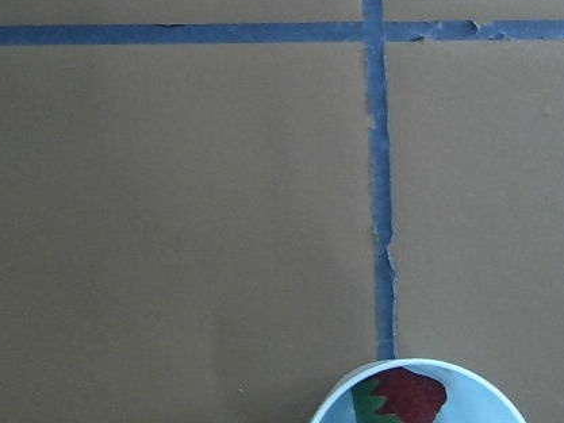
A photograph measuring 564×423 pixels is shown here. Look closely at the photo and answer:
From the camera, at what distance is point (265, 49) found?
296mm

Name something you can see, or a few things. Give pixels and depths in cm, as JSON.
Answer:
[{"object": "strawberry", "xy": [402, 407], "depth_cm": 25.7}]

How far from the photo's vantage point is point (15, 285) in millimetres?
288

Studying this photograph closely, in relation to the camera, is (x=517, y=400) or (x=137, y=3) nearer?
(x=517, y=400)

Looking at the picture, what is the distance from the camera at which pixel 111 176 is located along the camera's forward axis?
0.959ft

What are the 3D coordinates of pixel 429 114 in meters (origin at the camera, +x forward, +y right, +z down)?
(0.290, 0.069, -0.046)

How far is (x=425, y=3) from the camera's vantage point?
0.30 meters

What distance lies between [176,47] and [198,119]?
0.119ft

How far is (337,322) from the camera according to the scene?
281 mm

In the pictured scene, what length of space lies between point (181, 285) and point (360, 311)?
0.264 ft

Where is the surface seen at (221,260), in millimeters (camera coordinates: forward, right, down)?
(286, -27, 22)

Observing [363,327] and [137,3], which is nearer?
[363,327]

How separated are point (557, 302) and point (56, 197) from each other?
23.2cm

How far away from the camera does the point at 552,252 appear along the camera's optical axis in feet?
0.92

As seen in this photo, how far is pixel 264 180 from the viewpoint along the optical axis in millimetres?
290

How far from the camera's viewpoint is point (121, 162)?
293mm

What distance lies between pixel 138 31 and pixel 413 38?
0.13m
